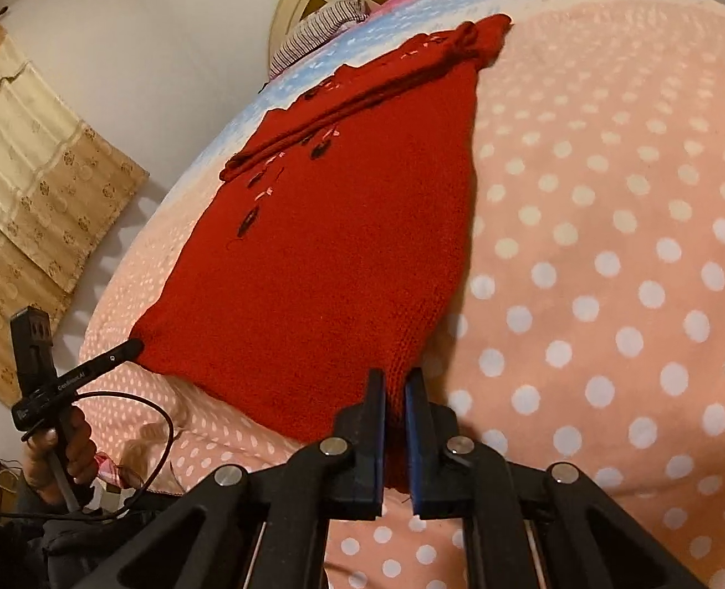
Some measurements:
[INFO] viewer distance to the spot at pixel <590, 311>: 0.09 meters
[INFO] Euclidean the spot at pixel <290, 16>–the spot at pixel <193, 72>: 0.92 meters
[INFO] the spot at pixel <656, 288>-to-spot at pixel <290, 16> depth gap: 1.42 meters
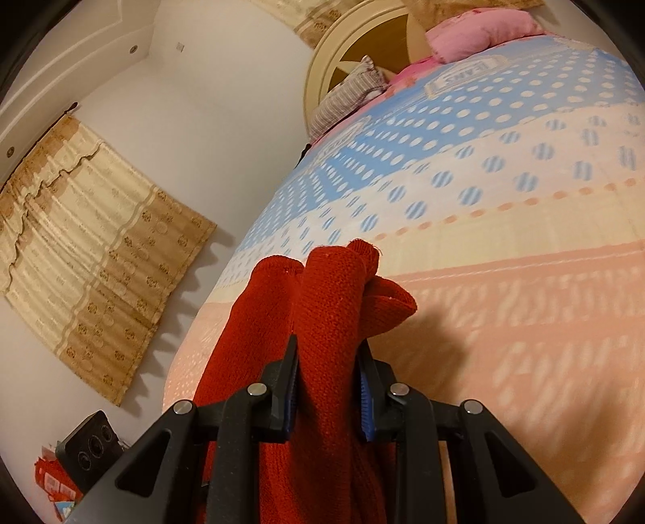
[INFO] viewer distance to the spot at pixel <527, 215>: 0.15 meters
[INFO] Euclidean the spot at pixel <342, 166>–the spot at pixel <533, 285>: 0.60 meters
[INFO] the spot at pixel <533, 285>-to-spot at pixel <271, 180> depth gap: 1.97 meters
